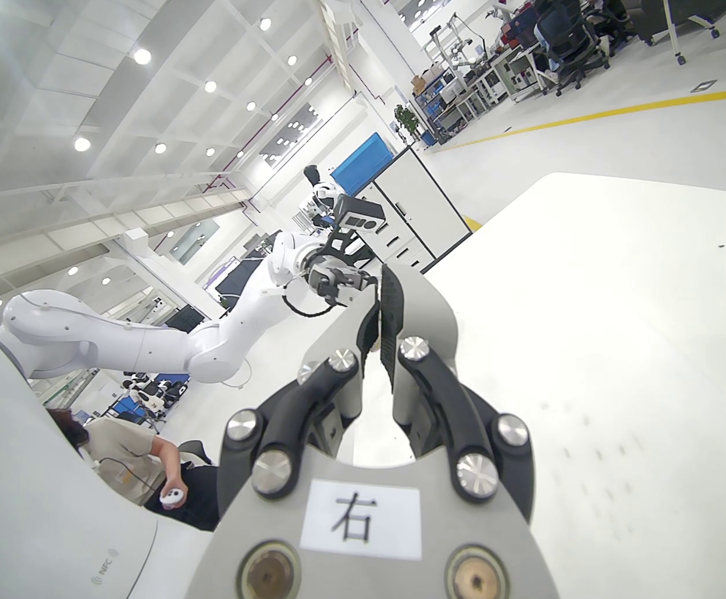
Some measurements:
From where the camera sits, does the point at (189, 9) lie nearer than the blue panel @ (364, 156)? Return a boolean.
False
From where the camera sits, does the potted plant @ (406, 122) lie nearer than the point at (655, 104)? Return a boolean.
False
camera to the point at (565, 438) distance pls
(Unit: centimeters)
24.6
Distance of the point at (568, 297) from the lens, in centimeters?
34.2
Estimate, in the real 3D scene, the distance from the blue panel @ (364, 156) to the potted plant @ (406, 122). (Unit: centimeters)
460.2
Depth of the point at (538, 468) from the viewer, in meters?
0.247
